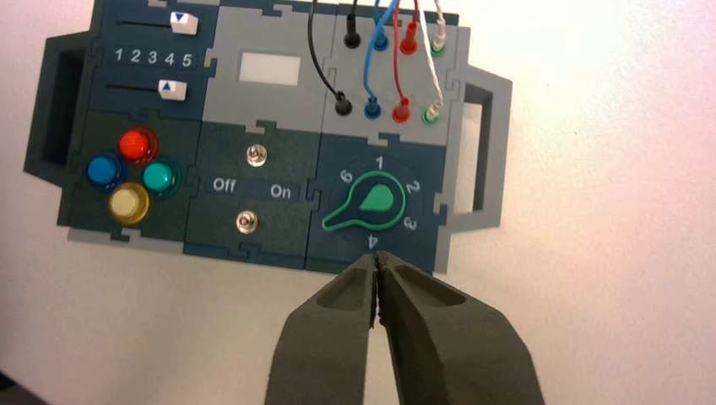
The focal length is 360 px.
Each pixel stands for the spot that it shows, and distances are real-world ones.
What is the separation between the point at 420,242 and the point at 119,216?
236mm

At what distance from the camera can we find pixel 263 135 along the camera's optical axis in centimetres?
28.6

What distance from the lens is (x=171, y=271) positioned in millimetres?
369

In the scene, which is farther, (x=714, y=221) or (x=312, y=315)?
(x=714, y=221)

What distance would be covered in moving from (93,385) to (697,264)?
0.614 m

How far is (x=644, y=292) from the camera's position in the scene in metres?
0.343

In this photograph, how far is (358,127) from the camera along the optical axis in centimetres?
28.2

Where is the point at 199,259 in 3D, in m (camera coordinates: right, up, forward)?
(-0.157, -0.056, 0.368)

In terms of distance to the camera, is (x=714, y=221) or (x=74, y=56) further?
(x=714, y=221)

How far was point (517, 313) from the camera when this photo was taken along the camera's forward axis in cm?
34.8

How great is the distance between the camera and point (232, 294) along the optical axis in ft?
1.194

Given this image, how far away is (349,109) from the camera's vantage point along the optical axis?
280 millimetres

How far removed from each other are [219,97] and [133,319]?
0.250 metres

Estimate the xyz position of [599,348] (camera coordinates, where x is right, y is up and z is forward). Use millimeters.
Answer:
(238, -139, 341)

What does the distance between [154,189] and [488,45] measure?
1.124 ft

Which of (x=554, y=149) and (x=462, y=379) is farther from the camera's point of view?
(x=554, y=149)

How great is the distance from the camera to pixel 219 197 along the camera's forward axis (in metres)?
0.284

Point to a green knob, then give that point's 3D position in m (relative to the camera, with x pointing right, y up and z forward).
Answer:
[371,203], at (0.014, 0.001, 0.256)
